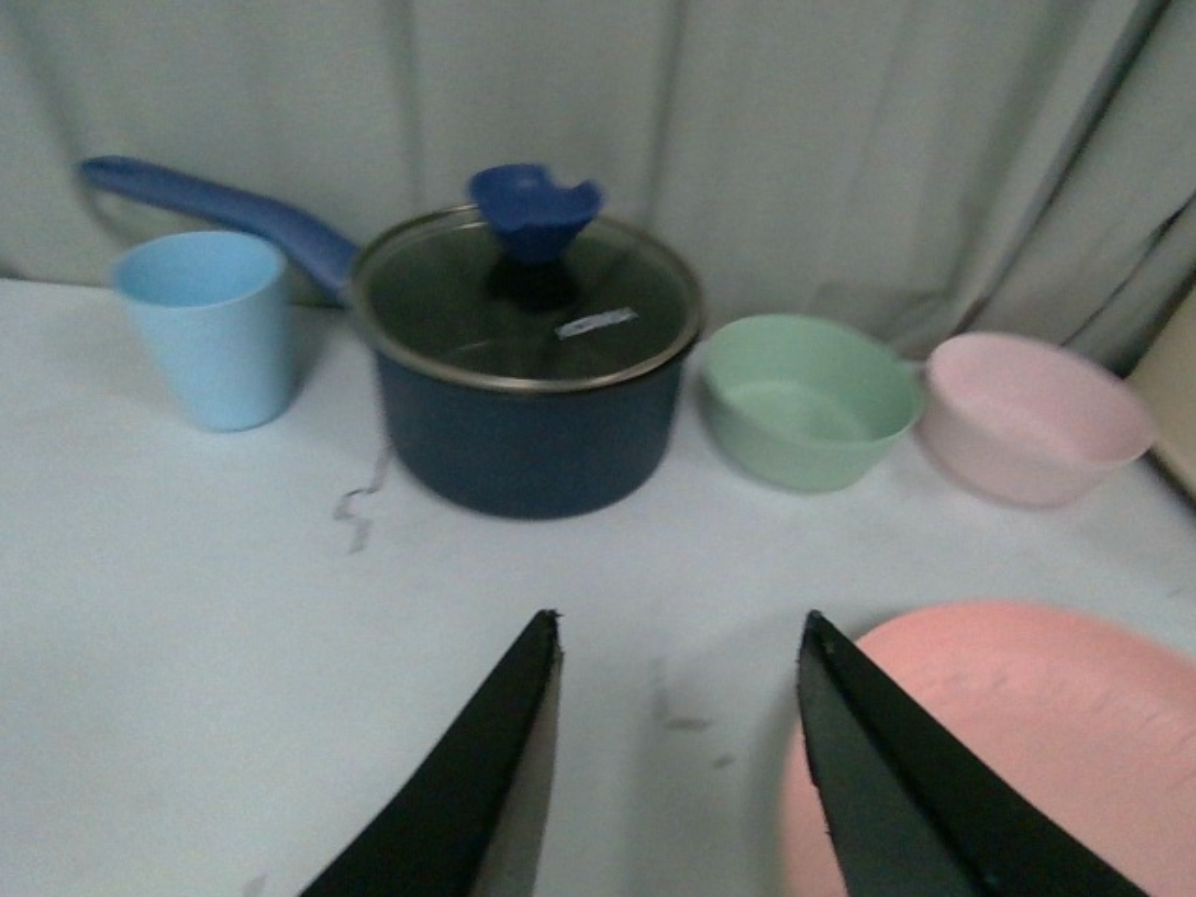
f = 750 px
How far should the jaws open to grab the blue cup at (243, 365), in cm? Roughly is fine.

7 centimetres

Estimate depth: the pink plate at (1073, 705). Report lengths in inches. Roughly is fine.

12 inches

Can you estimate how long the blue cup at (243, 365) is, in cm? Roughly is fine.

10 centimetres

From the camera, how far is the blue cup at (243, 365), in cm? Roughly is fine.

37 centimetres

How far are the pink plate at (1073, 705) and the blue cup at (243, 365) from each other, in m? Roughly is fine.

0.41 metres

